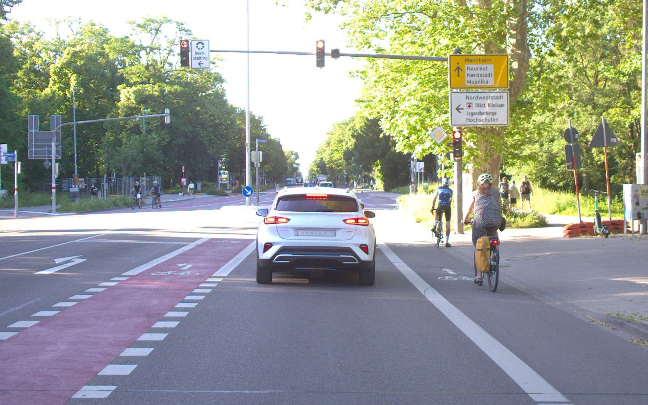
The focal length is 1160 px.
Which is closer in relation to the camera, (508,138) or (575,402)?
(575,402)

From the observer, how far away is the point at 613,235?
95.2ft

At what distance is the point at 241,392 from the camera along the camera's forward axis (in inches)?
333

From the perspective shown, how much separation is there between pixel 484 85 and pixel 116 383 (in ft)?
90.0

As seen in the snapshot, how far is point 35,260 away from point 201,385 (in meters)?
14.2

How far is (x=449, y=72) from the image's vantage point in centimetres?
3912

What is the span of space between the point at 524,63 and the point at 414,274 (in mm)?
19019

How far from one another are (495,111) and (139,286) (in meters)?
20.0

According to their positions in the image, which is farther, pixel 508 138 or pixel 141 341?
pixel 508 138

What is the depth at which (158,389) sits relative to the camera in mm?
8600

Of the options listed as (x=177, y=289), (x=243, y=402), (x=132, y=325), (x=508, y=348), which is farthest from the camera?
(x=177, y=289)

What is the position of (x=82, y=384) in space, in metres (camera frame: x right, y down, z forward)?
(-1.81, 1.40, 8.74)

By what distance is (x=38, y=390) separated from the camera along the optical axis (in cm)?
848

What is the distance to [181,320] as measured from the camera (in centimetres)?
1282

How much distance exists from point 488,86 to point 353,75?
576 centimetres

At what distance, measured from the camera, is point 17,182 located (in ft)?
254

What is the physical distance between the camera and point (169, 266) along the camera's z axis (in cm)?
2085

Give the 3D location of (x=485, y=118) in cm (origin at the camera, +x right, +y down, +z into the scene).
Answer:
(494, -238, 3494)

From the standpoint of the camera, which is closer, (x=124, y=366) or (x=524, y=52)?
(x=124, y=366)

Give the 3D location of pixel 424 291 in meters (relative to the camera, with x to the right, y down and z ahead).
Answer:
(1.50, 1.36, 16.94)

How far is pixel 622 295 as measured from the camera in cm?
1614

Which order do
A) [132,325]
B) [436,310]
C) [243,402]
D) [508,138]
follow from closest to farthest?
[243,402], [132,325], [436,310], [508,138]

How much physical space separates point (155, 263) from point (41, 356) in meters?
11.4
